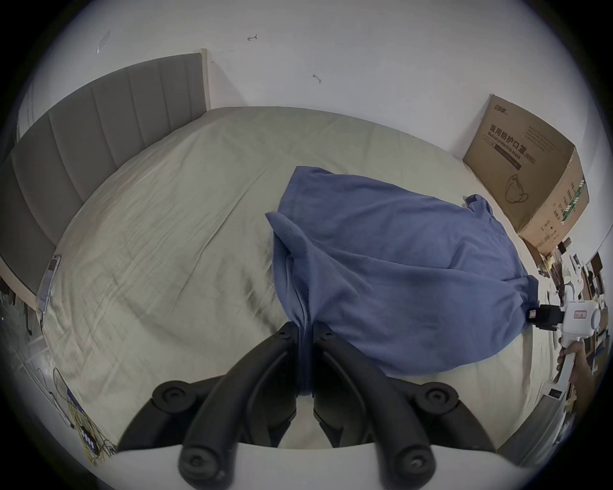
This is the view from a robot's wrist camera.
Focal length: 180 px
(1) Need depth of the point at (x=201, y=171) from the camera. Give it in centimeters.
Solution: 31.4
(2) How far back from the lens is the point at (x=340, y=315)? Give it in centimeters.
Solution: 17.3
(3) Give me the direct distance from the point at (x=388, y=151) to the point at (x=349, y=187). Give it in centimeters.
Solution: 31.1
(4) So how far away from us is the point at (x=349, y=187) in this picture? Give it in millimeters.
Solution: 309
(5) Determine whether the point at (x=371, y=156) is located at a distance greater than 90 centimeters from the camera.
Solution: No.
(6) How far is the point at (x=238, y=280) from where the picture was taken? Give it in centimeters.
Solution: 19.1
